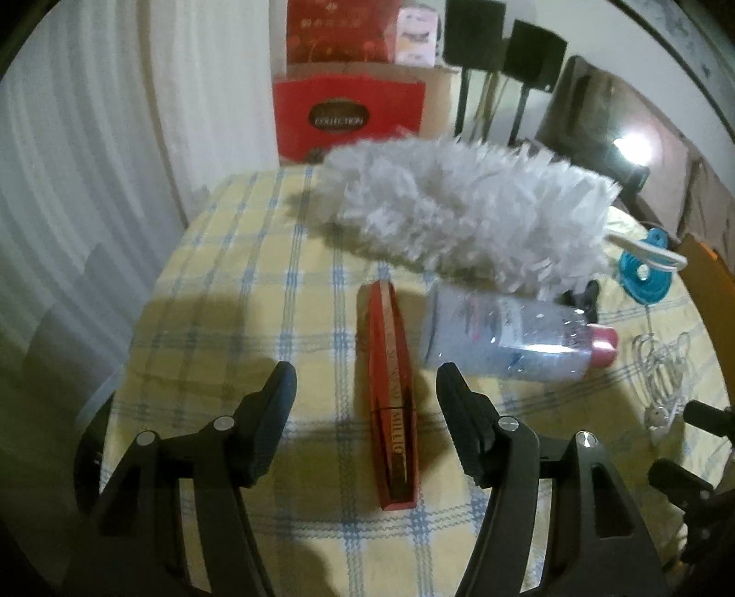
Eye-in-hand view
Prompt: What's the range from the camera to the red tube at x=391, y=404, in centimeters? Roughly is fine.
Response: roughly 11 centimeters

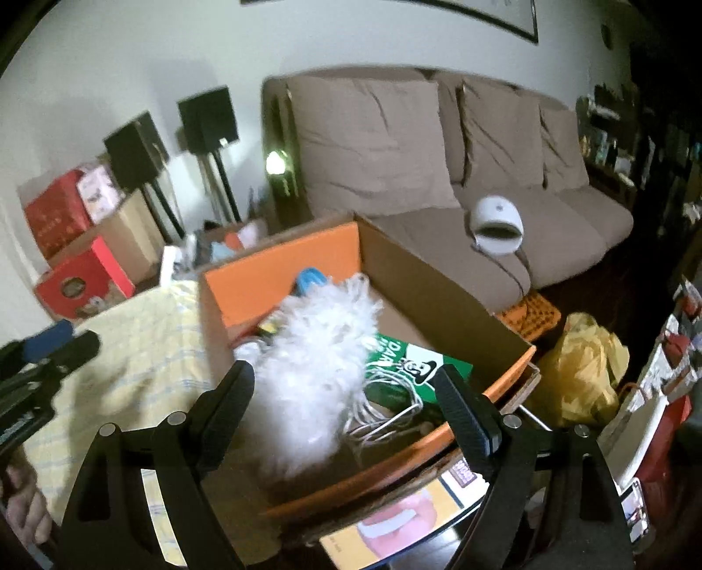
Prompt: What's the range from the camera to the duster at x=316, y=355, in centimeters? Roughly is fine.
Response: roughly 20 centimeters

